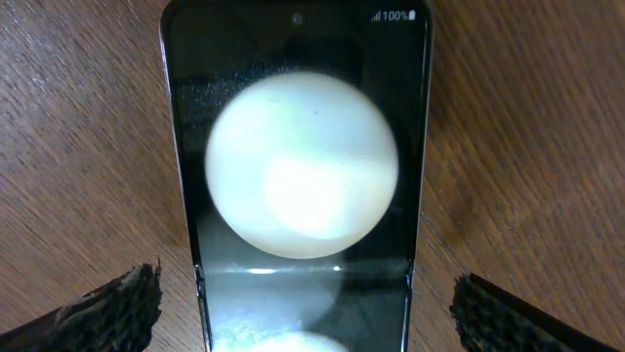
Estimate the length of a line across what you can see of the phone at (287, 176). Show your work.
Actual span ≈ 7.6 cm
Edges: (180, 176), (421, 176)
Span in the image = 421 - 180 = 241 px
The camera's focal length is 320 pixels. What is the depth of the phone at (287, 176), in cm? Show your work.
Distance from the camera = focal length × actual span / span in the image = 320 × 7.6 / 241 = 10.1 cm
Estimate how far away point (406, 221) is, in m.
0.104
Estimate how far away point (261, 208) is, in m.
0.100
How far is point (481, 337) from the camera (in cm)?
8.6
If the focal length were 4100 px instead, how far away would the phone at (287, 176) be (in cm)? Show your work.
Distance from the camera = focal length × actual span / span in the image = 4100 × 7.6 / 241 = 129.3 cm
